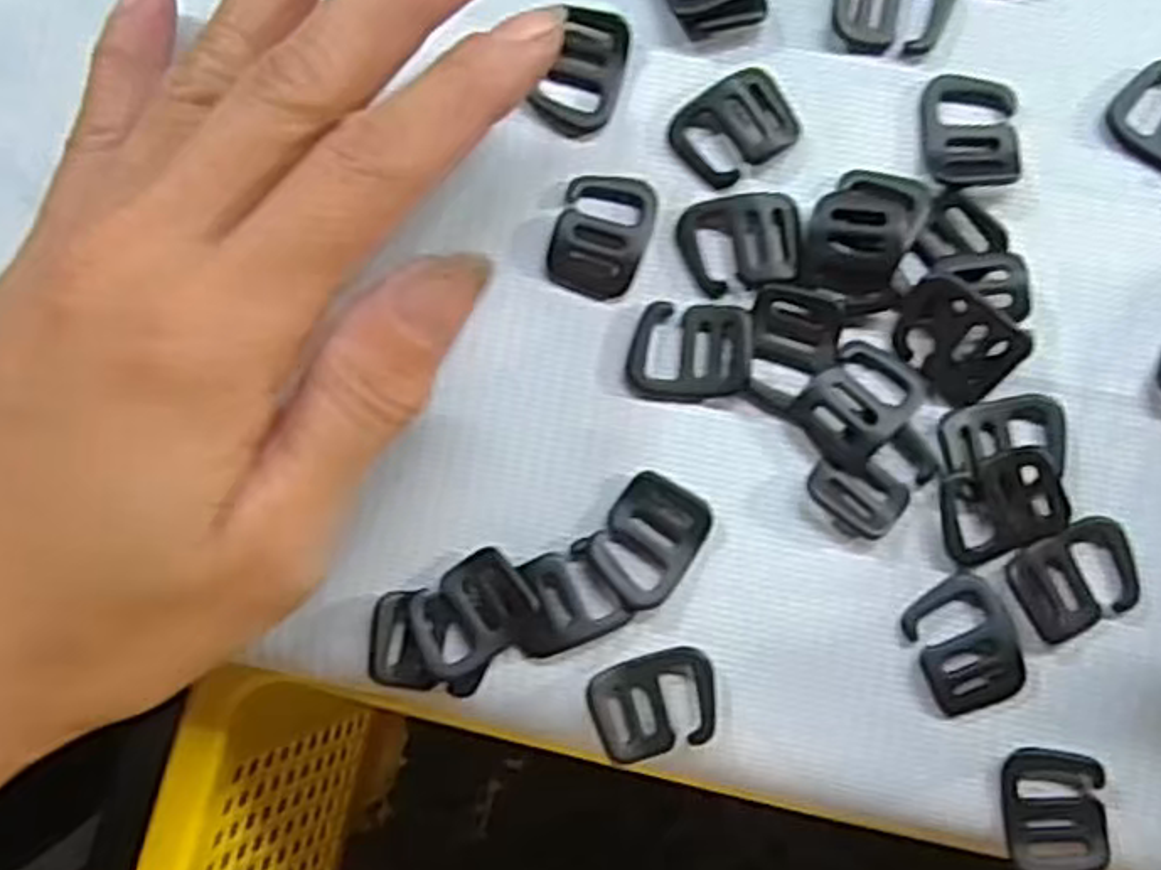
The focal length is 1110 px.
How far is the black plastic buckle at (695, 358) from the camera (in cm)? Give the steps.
Edge pixels: (627, 352), (751, 352)
Actual span ≈ 2.4 cm
Span in pixels = 751 − 627 = 124 px
Distance = focal length × actual span / span in pixels = 1110 × 2.4 / 124 = 21.5 cm
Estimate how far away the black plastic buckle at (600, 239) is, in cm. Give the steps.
Edge pixels: (621, 176), (579, 295)
Actual span ≈ 2.4 cm
Span in pixels = √((621 − 579)² + (295 − 176)²) = 126 px
Distance = focal length × actual span / span in pixels = 1110 × 2.4 / 126 = 21.1 cm
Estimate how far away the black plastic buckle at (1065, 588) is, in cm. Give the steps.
Edge pixels: (1020, 607), (1132, 550)
Actual span ≈ 2.3 cm
Span in pixels = √((1132 − 1020)² + (607 − 550)²) = 126 px
Distance = focal length × actual span / span in pixels = 1110 × 2.3 / 126 = 20.3 cm
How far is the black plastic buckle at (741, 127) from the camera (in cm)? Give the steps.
Edge pixels: (680, 160), (784, 94)
Actual span ≈ 2.4 cm
Span in pixels = √((784 − 680)² + (160 − 94)²) = 123 px
Distance = focal length × actual span / span in pixels = 1110 × 2.4 / 123 = 21.7 cm
